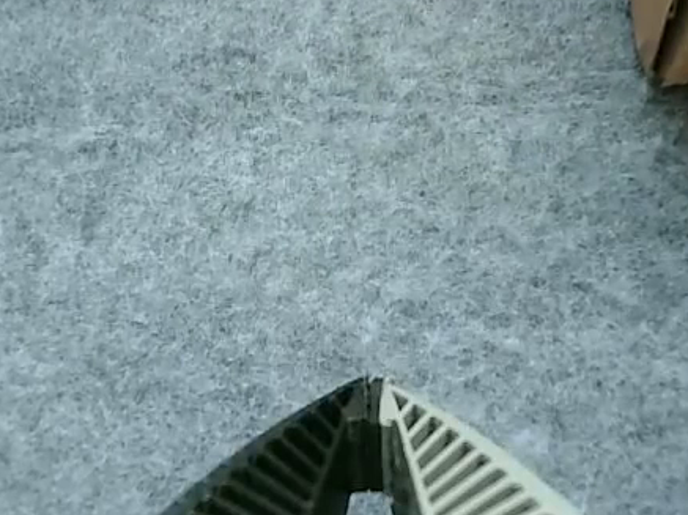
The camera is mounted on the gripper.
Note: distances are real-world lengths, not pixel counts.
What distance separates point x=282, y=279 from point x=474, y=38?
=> About 68 millimetres
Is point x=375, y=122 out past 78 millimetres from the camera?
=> Yes
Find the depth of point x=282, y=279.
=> About 149 millimetres
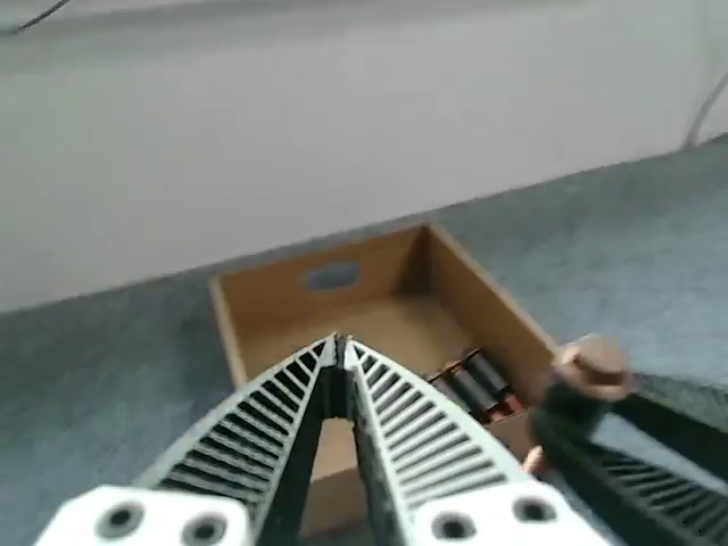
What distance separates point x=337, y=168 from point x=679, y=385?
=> About 385 millimetres
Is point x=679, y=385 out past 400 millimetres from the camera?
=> No
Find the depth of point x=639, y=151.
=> About 627 millimetres
